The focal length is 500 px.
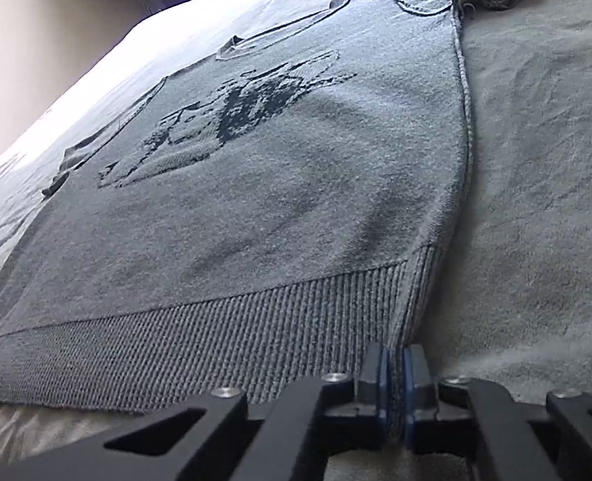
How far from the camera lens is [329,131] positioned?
0.287 metres

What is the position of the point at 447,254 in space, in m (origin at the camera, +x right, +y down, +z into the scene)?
(0.054, 0.005, 0.175)

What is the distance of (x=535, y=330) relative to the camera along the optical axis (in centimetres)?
13.4

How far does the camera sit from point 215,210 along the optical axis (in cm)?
29.5

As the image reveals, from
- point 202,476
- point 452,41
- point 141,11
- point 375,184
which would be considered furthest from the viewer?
point 141,11

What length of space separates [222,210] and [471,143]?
0.478ft

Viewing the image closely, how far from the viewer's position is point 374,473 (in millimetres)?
117

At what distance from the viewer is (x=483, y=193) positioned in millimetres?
188

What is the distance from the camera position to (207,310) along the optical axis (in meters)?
0.225

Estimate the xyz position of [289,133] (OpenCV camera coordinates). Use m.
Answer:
(-0.005, -0.068, 0.317)

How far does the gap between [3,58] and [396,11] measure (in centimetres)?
213.4

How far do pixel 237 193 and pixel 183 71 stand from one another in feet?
1.472

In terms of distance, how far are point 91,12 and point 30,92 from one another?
2.102ft

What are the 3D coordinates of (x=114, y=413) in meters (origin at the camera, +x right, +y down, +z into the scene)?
(-0.084, 0.076, 0.205)

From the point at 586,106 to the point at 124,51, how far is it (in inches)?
60.18

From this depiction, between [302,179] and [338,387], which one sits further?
[302,179]

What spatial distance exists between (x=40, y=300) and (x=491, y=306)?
32.5 centimetres

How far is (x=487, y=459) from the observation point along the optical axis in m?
0.066

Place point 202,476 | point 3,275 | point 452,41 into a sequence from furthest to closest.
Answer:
point 3,275 → point 452,41 → point 202,476

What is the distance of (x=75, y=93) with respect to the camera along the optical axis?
134.5 centimetres

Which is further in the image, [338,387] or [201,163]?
[201,163]

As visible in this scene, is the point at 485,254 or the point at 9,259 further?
the point at 9,259

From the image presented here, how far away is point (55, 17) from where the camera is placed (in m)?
2.153
